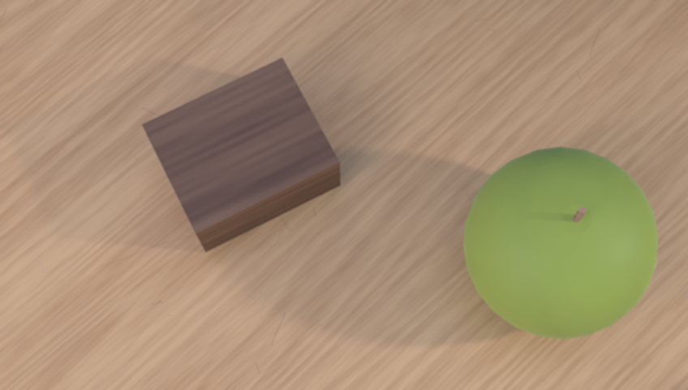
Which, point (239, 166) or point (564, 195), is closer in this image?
point (564, 195)

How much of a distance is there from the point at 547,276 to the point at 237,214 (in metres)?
0.114

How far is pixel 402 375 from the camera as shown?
0.401 m

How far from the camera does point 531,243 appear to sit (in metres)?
0.354

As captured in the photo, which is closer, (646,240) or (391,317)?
(646,240)

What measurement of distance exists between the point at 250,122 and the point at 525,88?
114 millimetres

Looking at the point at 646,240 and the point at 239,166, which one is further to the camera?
the point at 239,166

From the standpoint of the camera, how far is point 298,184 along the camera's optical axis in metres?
0.396

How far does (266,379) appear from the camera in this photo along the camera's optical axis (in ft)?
1.315

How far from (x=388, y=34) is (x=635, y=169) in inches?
4.45

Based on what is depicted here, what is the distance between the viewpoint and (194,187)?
15.48 inches

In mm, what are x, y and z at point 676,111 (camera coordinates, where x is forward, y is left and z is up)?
(430, -133, 33)

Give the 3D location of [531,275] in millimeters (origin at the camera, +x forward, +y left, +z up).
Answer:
(355, -62, -27)

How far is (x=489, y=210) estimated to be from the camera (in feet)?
1.202

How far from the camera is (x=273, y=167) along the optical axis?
1.296ft

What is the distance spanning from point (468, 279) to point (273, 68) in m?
0.109

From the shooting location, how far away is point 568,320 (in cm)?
36.0
